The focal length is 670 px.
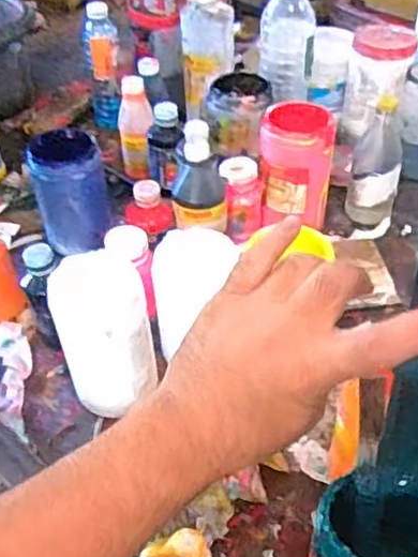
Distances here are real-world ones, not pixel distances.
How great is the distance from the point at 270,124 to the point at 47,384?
0.438 metres

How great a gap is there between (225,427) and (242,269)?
92 mm

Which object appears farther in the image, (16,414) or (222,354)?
(16,414)

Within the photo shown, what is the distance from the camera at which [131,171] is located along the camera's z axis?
3.651 ft

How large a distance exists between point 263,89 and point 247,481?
59.9 centimetres

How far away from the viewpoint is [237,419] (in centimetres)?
36.0

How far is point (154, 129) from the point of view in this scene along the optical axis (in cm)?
103.0

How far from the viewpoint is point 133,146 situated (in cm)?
108.4

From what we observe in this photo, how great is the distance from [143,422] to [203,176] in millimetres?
545

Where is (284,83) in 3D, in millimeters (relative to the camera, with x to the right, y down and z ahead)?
(118, -295, 1109)

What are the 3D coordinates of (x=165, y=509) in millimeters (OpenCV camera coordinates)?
(-24, 126, 349)

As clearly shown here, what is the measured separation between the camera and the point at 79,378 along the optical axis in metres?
0.715

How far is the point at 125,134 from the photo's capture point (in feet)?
3.525

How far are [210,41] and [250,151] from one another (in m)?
0.217

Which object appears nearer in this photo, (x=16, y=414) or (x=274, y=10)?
(x=16, y=414)

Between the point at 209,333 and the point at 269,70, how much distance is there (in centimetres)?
78.6

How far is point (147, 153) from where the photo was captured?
1.052m

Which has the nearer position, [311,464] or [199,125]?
[311,464]

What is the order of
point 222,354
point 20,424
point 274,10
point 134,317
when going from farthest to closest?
point 274,10 → point 20,424 → point 134,317 → point 222,354

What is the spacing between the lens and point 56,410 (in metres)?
0.763

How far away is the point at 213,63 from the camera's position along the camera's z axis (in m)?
1.135

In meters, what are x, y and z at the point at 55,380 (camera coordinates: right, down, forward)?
(-0.182, 0.123, 0.784)

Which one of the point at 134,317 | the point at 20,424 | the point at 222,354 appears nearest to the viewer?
the point at 222,354
